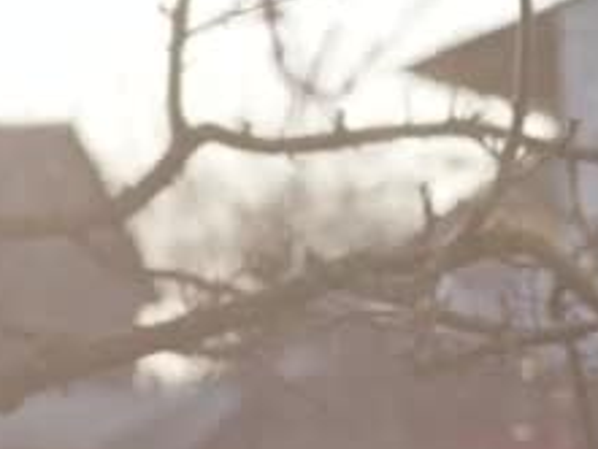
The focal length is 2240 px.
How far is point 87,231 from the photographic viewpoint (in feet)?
21.6

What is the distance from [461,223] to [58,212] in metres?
1.89

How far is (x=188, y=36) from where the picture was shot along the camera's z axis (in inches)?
217

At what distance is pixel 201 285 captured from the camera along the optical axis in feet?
21.3

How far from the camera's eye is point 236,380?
7.18m

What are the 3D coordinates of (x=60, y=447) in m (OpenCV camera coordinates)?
(-3.51, 3.30, 32.99)

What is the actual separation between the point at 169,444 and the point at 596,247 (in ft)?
89.2

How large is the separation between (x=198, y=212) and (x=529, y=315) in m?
29.0

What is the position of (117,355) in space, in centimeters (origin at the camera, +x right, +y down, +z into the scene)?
(-41, 30, 505)

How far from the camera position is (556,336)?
177 inches

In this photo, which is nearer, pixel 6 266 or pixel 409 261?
pixel 409 261

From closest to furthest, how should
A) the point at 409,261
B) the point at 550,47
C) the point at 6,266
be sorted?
the point at 409,261
the point at 550,47
the point at 6,266

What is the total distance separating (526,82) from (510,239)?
1.11 metres

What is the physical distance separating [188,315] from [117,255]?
2.06 meters

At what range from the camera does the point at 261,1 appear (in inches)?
160

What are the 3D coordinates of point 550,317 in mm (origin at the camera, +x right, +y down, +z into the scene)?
(665, 247, 5994)

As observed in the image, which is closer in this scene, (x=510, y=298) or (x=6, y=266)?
(x=510, y=298)

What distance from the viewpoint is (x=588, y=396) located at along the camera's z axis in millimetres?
6367

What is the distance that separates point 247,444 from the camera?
3376 cm

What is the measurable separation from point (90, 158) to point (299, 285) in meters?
29.3

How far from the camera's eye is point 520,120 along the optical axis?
432 centimetres

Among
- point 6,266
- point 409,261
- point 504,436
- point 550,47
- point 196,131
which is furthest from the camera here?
point 6,266
